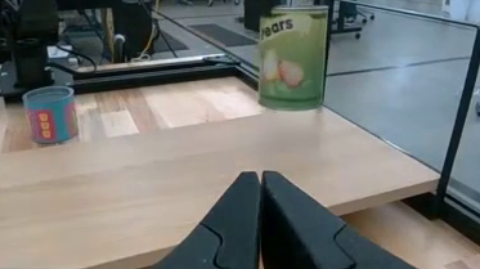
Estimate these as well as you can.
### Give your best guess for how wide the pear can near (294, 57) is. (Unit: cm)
6.9

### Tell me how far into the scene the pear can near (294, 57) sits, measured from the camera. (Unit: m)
0.423

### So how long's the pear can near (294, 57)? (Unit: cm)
10.5

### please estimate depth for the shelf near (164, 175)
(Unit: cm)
36.9

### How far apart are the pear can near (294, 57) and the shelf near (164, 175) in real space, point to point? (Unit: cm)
17.7

